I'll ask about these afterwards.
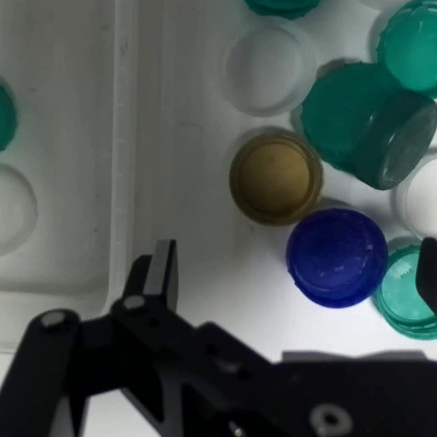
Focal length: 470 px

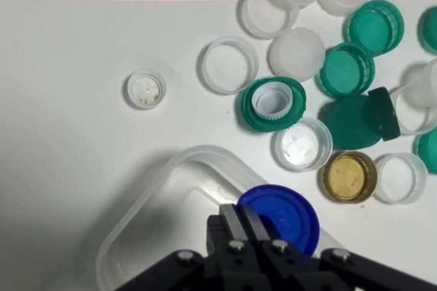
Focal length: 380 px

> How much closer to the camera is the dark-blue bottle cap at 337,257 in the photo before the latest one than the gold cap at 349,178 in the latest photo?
87 millimeters
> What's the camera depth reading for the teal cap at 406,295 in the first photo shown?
210 millimeters
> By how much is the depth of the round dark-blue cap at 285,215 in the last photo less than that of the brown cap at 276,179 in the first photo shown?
34 millimeters
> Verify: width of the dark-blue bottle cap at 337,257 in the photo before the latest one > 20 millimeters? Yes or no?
Yes
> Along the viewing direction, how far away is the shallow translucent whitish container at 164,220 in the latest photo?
274 millimeters
